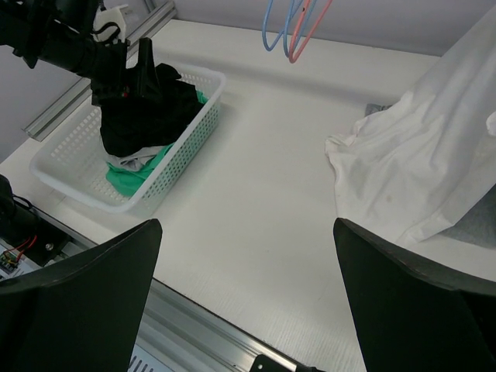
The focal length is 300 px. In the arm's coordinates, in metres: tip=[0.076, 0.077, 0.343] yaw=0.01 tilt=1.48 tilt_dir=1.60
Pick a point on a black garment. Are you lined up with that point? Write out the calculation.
Black garment: at (135, 124)
Spot straight below the gripper: (286, 334)
Gap right in the picture ≈ -0.230 m
Gap up in the picture ≈ 0.314 m
Picture right, in the arm's axes = (cos(yaw), sin(yaw)) = (cos(0.01), sin(0.01)) = (1.000, 0.010)
Picture up, in the arm's axes = (-sin(yaw), cos(yaw)) = (-0.010, 1.000)
Move = gap right × picture right + gap up × picture up = -0.230 × (1.000, 0.010) + 0.314 × (-0.010, 1.000) = (-0.233, 0.312) m
Goal = tip + move = (0.076, 0.077) + (-0.233, 0.312) = (-0.157, 0.389) m
Distance to move = √((-0.233)² + 0.312²) = 0.389 m
Lined up (within 0.02 m)? 0.389 ≥ 0.02, so no
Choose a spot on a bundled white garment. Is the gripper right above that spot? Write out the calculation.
Bundled white garment: at (415, 164)
Spot straight below the gripper: (286, 334)
Gap right in the picture ≈ 0.224 m
Gap up in the picture ≈ 0.232 m
Picture right, in the arm's axes = (cos(yaw), sin(yaw)) = (cos(0.01), sin(0.01)) = (1.000, 0.010)
Picture up, in the arm's axes = (-sin(yaw), cos(yaw)) = (-0.010, 1.000)
Move = gap right × picture right + gap up × picture up = 0.224 × (1.000, 0.010) + 0.232 × (-0.010, 1.000) = (0.222, 0.234) m
Goal = tip + move = (0.076, 0.077) + (0.222, 0.234) = (0.298, 0.311) m
Distance to move = √(0.222² + 0.234²) = 0.323 m
Lined up (within 0.02 m)? 0.323 ≥ 0.02, so no
